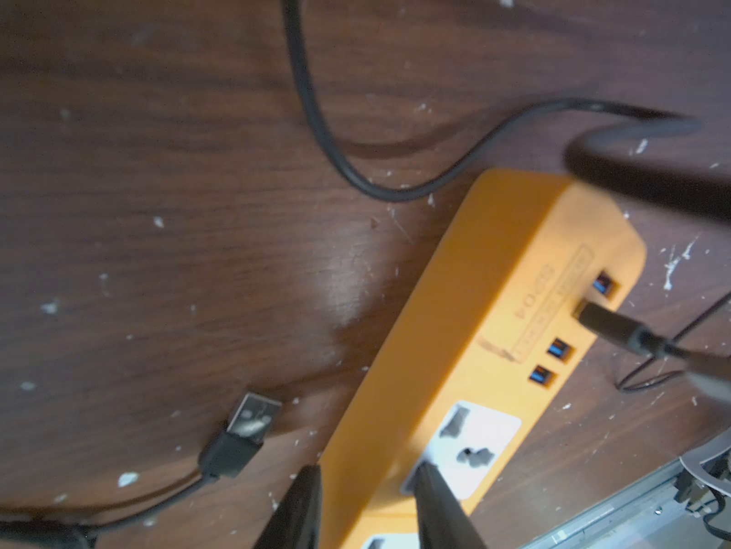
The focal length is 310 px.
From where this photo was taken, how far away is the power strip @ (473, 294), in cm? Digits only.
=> 8.9
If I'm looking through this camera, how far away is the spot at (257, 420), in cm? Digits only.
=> 9.7
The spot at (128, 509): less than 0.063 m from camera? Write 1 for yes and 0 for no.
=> 0
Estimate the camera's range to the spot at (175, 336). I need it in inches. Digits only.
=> 3.2
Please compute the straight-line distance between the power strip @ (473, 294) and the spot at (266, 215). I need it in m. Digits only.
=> 0.062
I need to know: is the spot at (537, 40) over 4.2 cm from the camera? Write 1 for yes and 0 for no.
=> 1
